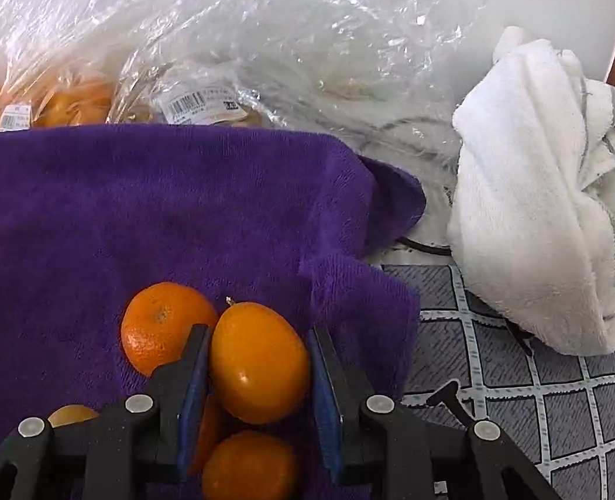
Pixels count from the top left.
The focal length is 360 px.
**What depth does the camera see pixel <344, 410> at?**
~78 mm

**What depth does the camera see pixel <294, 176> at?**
~192 mm

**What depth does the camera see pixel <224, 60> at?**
~221 mm

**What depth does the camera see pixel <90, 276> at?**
~160 mm

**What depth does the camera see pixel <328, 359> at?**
~98 mm

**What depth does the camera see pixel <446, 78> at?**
~245 mm

